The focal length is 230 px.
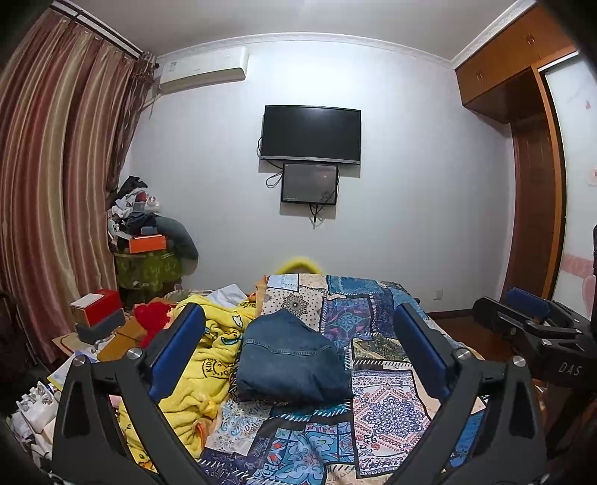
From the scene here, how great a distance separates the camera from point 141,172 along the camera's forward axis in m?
1.633

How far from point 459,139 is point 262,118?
5.552 ft

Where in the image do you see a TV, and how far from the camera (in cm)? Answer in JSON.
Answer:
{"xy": [312, 134], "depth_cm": 149.3}

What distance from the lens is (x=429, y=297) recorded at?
171.7cm

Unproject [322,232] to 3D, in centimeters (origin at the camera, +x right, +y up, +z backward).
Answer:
(19.0, 7.0, -166.8)

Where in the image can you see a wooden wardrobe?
(534, 205)

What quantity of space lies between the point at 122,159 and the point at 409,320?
7.293ft

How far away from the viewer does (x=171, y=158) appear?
1611 mm

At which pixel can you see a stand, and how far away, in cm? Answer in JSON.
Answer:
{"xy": [148, 268], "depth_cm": 129.4}

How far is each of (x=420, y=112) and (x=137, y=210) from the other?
2332 mm

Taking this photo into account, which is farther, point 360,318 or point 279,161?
point 279,161

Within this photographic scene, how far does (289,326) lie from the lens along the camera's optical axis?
60.9 cm

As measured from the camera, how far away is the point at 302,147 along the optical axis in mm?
1511

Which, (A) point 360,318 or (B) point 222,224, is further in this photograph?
(B) point 222,224

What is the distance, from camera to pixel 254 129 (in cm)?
156.1

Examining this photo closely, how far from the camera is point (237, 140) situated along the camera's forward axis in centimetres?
157.9

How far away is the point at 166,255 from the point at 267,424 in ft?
4.706

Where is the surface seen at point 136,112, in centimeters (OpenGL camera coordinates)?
(-142.8, 114.7, -140.8)

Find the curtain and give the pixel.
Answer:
[56,187]

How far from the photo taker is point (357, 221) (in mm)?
1642

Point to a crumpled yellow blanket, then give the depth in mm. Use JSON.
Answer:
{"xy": [202, 373], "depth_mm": 467}
